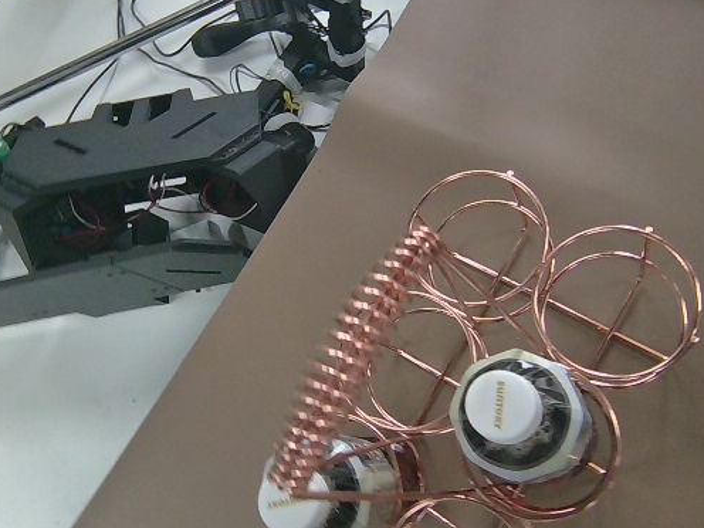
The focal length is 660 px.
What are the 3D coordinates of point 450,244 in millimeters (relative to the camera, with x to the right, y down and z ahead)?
(74, -14, 499)

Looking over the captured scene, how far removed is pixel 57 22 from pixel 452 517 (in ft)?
2.52

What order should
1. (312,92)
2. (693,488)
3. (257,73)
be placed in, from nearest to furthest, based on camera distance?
(693,488)
(312,92)
(257,73)

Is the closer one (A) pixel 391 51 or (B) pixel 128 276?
(A) pixel 391 51

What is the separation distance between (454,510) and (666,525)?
13.5 cm

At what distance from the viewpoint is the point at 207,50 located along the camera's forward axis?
701 mm

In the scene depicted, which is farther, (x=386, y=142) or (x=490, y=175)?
(x=386, y=142)

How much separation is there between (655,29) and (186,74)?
0.49m

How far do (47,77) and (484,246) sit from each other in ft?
2.04

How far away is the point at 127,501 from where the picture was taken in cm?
57.5

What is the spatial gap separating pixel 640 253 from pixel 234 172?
1.032 ft

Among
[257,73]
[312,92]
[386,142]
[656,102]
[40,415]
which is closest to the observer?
[656,102]

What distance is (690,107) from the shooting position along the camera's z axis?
44.9 cm

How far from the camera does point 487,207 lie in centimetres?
49.2

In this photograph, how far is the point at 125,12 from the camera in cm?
80.0

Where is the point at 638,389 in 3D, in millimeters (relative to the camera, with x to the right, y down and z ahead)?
(187, 82, 438)

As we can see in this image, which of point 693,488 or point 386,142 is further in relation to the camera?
point 386,142

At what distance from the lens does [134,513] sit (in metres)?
0.57

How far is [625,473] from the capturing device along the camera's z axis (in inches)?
17.07

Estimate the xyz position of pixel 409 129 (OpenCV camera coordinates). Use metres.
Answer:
(0.045, -0.106, 0.523)

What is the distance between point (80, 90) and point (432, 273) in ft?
1.79

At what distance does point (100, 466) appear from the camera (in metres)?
0.71

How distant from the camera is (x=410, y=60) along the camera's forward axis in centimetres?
53.1
